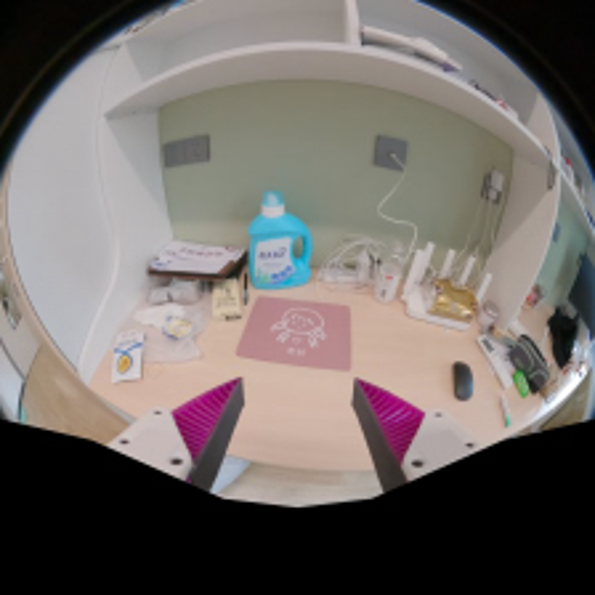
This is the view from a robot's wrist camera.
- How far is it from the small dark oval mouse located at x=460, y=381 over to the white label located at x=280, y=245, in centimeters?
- It comes to 57.0 centimeters.
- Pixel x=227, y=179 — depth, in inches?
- Somewhere near 23.8 inches.
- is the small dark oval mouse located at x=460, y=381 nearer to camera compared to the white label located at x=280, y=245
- yes
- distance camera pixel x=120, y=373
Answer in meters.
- Maybe 0.409 meters.
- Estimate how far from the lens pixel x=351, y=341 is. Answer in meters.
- It's about 0.546 meters away.
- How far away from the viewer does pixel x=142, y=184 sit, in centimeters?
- It's about 50.9 centimeters away.
